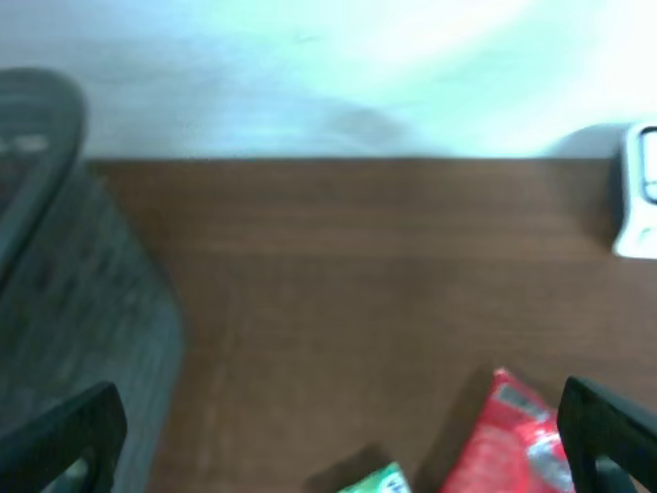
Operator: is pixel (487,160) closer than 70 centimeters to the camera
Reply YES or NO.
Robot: YES
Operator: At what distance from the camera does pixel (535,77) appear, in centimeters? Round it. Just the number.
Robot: 47
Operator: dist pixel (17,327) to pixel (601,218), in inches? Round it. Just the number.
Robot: 21
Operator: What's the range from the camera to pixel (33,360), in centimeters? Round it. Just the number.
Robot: 25
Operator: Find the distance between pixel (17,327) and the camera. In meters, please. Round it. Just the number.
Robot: 0.24
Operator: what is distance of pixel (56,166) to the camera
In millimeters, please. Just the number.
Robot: 237
